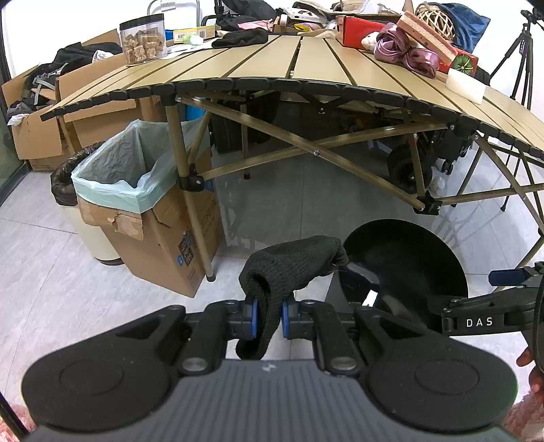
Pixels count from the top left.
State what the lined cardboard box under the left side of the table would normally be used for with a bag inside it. A box lined with a bag like that is normally used for collecting trash.
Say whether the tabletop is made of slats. Yes, the tabletop is made of slats.
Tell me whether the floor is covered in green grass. No, the floor is covered in pale tiles.
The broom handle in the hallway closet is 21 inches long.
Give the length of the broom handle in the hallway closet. The broom handle in the hallway closet is 21 inches long.
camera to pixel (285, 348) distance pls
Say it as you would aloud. Five hundred ten millimetres.
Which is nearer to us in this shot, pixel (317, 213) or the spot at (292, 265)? The spot at (292, 265).
